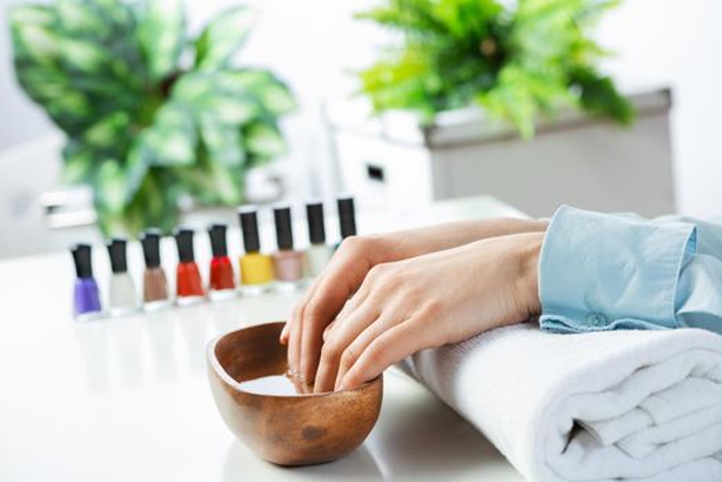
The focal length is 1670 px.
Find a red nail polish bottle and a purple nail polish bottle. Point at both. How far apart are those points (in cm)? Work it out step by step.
Red nail polish bottle: pixel (186, 270), depth ≈ 152.9 cm
Purple nail polish bottle: pixel (84, 285), depth ≈ 151.6 cm
Difference in the image plane ≈ 9.2 cm
Depth difference = 152.9 - 151.6 = 1.3 cm
Total distance = √(difference in the image plane² + depth difference²) = √(9.2² + 1.3²) = 9.3 cm
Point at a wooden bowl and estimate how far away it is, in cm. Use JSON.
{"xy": [290, 412], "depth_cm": 108.4}
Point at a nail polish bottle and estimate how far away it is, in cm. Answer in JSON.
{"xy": [254, 255], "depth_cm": 155.3}
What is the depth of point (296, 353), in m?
1.20
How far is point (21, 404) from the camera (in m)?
1.30
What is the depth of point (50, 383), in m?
1.34
